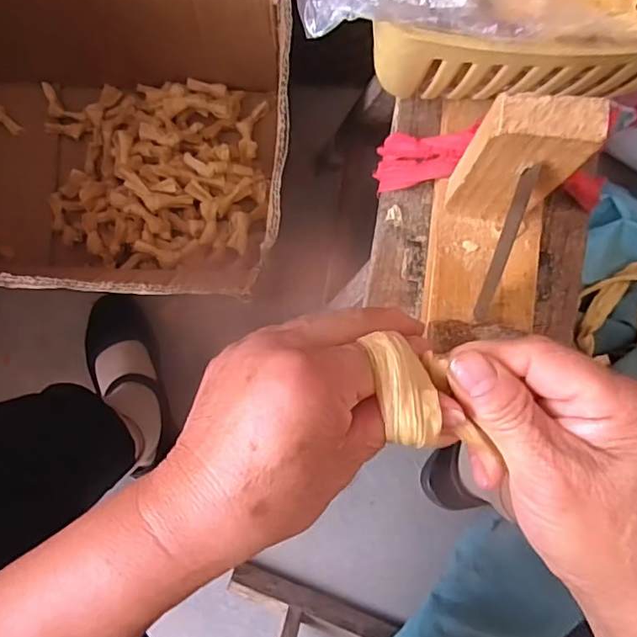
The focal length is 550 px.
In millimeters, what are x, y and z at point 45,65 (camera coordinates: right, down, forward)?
(-351, -322, 671)

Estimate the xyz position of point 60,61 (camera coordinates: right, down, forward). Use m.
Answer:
(-0.331, -0.326, 0.671)

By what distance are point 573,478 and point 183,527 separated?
14.1 cm

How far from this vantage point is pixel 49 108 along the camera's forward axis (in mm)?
679

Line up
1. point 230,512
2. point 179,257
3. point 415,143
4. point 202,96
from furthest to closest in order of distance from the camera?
point 202,96, point 179,257, point 415,143, point 230,512

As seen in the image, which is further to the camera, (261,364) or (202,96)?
(202,96)

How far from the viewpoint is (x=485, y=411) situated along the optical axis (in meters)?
0.223

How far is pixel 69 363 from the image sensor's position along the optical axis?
2.236ft

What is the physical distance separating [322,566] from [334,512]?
6.6cm

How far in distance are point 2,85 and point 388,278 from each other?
0.621 m

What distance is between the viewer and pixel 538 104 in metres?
0.244

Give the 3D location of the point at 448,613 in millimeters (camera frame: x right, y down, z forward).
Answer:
(130, 306, 579)

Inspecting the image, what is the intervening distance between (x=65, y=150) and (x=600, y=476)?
0.714m

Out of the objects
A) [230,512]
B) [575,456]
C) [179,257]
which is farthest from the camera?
[179,257]

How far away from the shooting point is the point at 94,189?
64.3 cm

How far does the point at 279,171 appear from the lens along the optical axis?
0.446 m

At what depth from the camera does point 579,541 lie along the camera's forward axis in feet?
0.689

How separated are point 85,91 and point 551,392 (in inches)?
28.34

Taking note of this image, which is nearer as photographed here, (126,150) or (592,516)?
(592,516)

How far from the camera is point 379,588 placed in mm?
665

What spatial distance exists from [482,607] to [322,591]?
0.617 ft

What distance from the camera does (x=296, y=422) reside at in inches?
7.46

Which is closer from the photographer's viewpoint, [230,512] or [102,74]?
[230,512]
